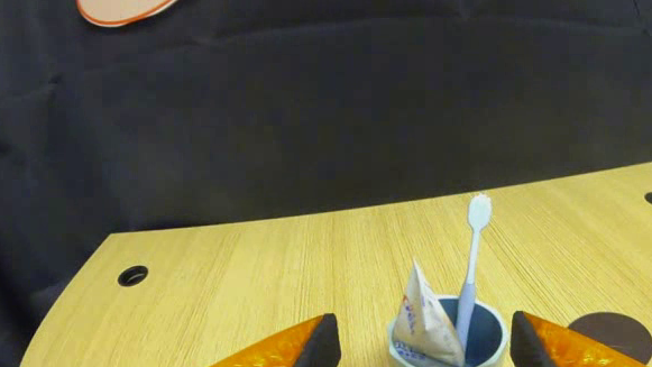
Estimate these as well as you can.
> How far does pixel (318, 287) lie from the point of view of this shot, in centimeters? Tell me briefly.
In this image, the depth of pixel (318, 287) is roughly 45.4 cm.
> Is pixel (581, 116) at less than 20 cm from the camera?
nope
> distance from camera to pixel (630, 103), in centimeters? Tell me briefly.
Relative to the camera, pixel (630, 103) sits at a depth of 45.3 cm.
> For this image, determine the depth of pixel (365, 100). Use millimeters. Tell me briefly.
Measured from the camera, pixel (365, 100) is 495 mm away.
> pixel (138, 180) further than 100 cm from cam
nope
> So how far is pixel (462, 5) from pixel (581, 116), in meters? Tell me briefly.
In the real scene, pixel (462, 5) and pixel (581, 116) are separated by 0.295 m, point to point.
